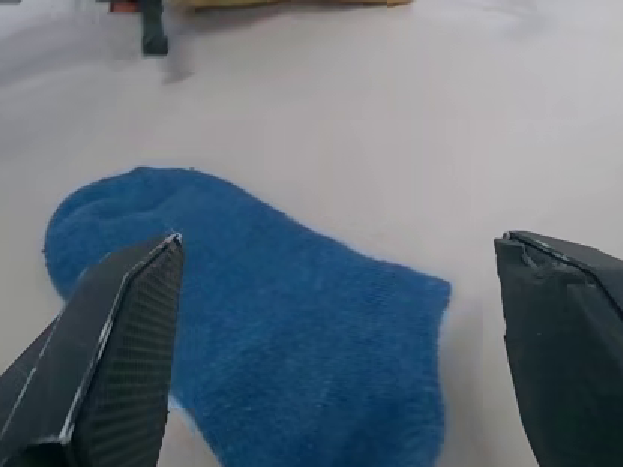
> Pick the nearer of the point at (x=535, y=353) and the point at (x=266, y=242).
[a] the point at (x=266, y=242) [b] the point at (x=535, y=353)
[b]
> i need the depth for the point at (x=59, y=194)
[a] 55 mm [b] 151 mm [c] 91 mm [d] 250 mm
[d]
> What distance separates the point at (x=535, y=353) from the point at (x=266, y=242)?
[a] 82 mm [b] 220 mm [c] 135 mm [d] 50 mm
[c]
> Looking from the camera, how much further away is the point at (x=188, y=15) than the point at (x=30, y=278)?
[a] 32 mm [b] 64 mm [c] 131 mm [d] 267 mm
[c]
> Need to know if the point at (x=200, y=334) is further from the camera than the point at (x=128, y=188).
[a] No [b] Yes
[a]
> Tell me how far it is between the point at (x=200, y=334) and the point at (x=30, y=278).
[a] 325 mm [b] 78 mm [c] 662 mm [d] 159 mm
[b]
